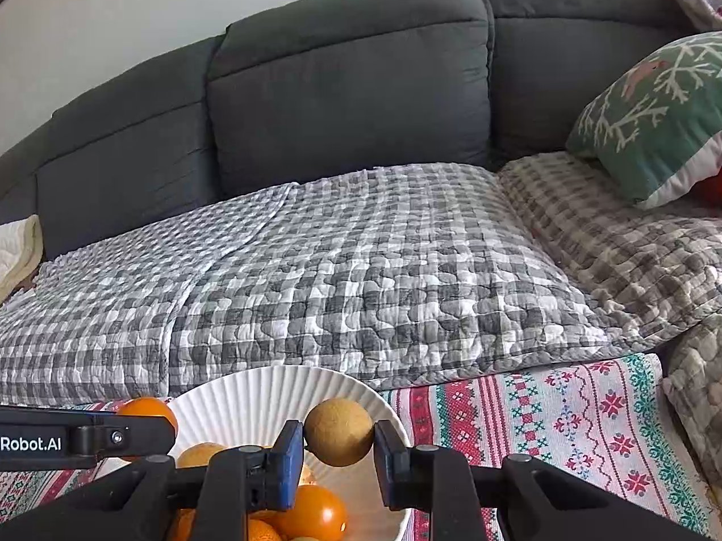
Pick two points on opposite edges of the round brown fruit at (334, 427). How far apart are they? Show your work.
True size ≈ 2.4 cm
Opposite edges: (314, 407), (364, 457)
Size in the image = sqrt((364 - 314)^2 + (457 - 407)^2) = 71 px
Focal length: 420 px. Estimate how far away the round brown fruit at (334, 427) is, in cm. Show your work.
Distance from the camera = focal length * true size / size in the image = 420 * 2.4 / 71 = 14.2 cm
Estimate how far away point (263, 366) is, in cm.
34.1
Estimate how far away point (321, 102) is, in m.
0.699
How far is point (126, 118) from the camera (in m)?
0.844
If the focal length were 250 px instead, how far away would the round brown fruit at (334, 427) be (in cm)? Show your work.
Distance from the camera = focal length * true size / size in the image = 250 * 2.4 / 71 = 8.5 cm
